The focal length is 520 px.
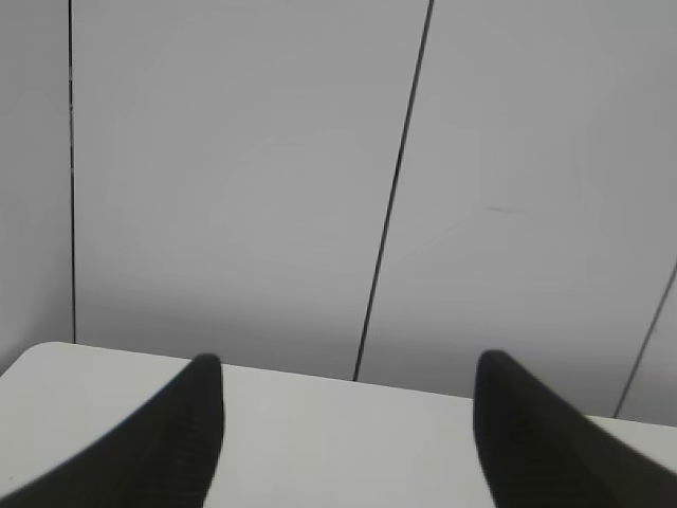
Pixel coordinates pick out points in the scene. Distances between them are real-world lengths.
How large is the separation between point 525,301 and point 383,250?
0.189 metres

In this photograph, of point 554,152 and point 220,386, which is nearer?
point 220,386

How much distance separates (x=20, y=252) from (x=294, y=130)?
1.053 feet

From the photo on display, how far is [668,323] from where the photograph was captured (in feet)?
2.146

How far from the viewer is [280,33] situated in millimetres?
545

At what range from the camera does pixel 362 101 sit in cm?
56.6

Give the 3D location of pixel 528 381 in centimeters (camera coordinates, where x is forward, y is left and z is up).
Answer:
(10.1, -3.7, -2.8)

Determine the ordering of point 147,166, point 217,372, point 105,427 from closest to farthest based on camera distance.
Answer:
point 217,372 < point 105,427 < point 147,166

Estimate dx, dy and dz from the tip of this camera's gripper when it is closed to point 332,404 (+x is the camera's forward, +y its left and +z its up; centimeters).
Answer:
(44.1, 0.9, -14.6)

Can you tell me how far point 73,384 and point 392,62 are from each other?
464mm

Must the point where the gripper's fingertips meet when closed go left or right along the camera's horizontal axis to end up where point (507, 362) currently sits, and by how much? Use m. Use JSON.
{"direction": "right", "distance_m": 0.033}

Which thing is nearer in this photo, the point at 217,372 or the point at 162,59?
the point at 217,372

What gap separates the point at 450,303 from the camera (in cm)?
65.0

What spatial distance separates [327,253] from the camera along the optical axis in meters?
0.628

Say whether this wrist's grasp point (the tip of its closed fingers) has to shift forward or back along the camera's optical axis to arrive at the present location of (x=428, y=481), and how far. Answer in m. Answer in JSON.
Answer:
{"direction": "forward", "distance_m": 0.366}

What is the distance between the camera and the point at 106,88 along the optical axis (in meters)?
0.570

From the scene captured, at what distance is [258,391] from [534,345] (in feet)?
1.161

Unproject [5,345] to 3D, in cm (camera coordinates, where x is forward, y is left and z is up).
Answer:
(57.1, 36.1, -11.8)

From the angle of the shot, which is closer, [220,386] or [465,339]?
[220,386]

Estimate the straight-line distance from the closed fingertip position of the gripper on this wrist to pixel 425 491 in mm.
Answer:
410

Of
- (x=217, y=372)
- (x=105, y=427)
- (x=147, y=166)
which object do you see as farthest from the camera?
(x=147, y=166)

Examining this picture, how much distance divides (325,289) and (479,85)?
295 millimetres

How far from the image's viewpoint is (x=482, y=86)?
0.560 metres

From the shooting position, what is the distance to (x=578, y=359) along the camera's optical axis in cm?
67.4

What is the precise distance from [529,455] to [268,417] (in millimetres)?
472

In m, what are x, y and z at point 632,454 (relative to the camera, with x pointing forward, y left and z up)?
(0.079, -0.044, -0.033)

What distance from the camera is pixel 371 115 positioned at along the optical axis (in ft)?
1.875
